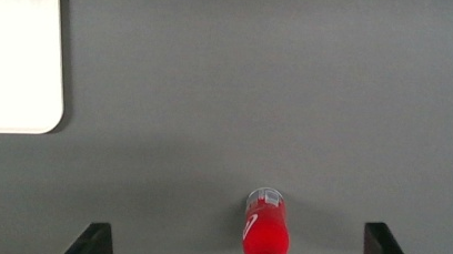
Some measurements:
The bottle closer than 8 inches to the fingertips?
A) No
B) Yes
A
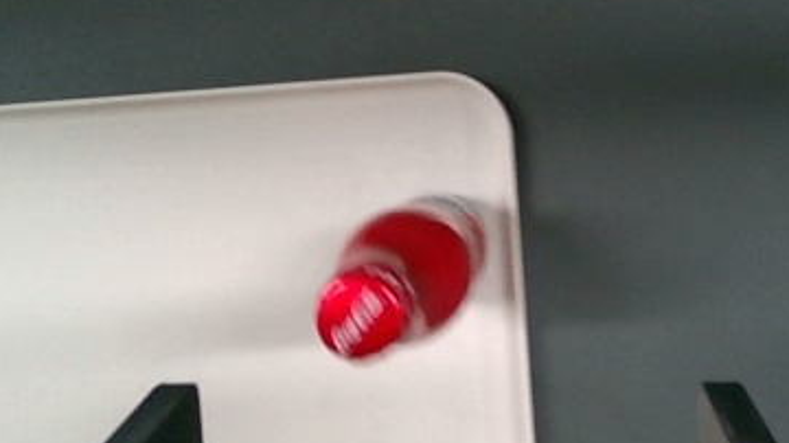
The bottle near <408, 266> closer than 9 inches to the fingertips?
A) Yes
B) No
A
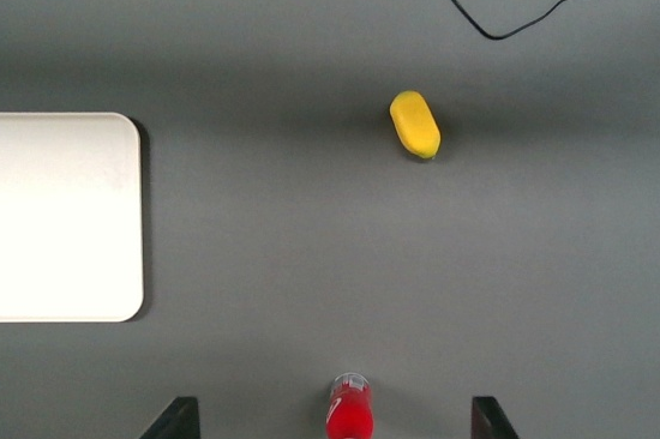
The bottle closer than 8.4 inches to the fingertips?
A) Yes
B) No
B
